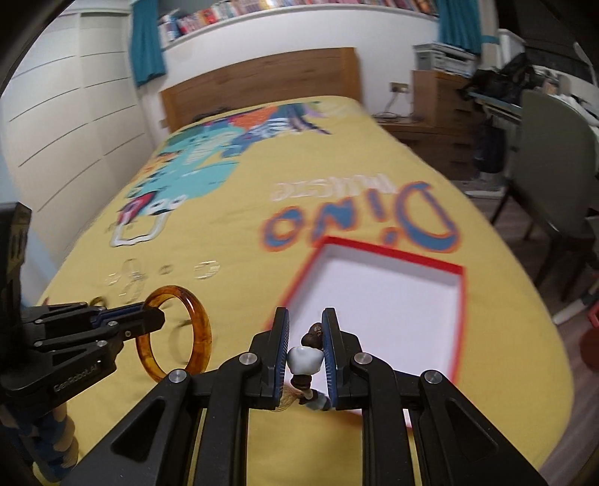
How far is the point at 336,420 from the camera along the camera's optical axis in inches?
7.29

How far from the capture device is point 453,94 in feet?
3.331

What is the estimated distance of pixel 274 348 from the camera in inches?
3.38

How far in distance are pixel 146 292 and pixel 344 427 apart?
381 millimetres

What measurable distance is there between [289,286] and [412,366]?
0.635 ft

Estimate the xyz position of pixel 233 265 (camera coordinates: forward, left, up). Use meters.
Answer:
(0.360, 0.116, -0.017)

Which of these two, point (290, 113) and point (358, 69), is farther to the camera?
point (358, 69)

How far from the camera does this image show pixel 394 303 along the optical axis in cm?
27.5

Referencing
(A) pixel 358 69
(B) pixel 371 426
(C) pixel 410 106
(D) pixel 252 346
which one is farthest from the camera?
(C) pixel 410 106

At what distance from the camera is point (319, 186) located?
1.660ft

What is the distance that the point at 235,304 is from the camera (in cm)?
30.8

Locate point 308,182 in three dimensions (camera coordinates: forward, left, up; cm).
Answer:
(53.2, -0.8, 17.4)

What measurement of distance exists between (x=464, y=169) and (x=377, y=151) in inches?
49.34

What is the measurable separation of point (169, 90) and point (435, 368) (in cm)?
217.2

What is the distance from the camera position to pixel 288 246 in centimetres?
37.7

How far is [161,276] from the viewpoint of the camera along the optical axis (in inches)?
14.52

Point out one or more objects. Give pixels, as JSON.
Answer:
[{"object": "beaded bracelet", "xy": [305, 360]}]

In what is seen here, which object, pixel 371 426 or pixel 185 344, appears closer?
pixel 371 426
